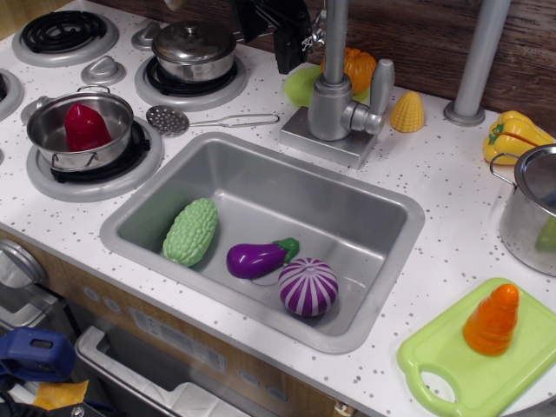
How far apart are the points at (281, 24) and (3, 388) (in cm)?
32.2
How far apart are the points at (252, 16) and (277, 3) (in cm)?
6.3
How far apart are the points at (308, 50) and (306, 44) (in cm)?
2.9
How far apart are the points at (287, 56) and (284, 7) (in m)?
0.040
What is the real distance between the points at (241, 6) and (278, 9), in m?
0.059
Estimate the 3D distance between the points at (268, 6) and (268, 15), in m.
0.021
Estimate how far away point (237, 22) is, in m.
0.473
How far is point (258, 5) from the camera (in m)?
0.441
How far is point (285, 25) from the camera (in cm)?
41.9
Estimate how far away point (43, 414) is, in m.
0.261
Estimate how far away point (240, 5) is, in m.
0.453
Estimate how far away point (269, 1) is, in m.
0.415
